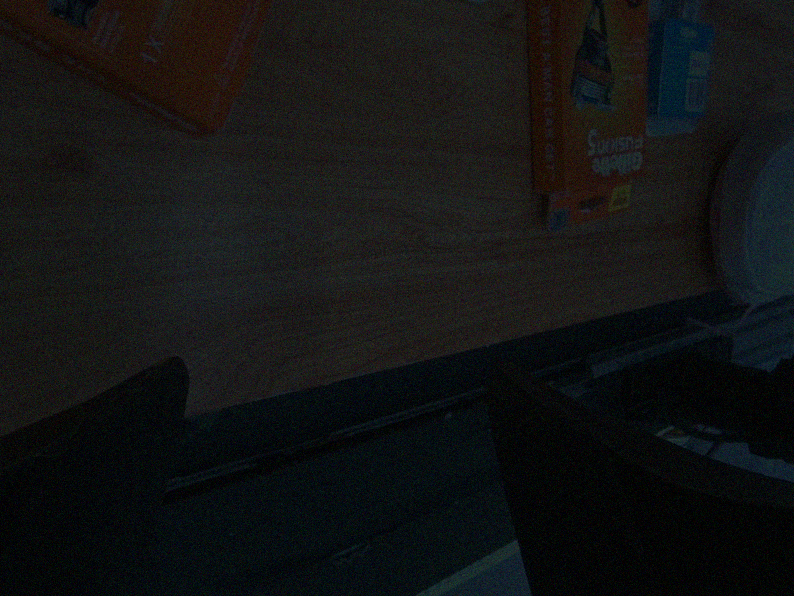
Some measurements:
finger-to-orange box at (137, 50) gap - 138 mm
